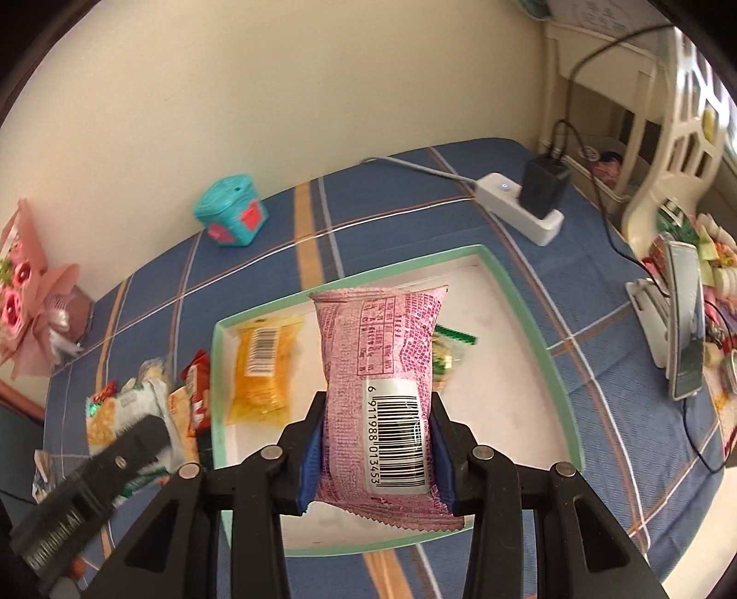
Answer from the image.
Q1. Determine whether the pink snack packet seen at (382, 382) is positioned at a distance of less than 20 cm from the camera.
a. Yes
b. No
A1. a

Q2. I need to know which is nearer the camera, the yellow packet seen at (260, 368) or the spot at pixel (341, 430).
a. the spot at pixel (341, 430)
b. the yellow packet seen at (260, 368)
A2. a

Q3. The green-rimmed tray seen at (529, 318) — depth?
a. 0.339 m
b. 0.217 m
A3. b

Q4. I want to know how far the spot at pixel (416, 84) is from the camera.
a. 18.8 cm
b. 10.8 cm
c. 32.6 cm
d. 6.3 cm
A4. c

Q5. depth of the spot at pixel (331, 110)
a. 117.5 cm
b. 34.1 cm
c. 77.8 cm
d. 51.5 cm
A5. b

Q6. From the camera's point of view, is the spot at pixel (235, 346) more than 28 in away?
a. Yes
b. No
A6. b

